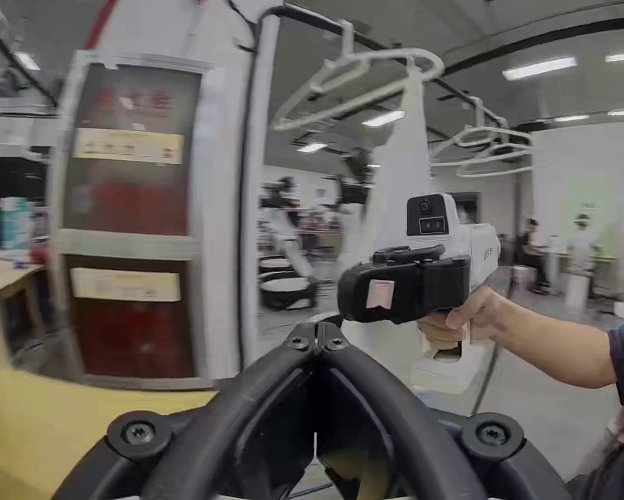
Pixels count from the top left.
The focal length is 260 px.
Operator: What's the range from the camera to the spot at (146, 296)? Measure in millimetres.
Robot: 901
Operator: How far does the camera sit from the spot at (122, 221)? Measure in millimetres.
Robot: 813
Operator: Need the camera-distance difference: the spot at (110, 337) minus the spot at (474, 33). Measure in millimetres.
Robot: -1481
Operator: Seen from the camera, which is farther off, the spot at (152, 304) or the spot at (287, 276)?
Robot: spot at (287, 276)
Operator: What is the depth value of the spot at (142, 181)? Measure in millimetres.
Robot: 827
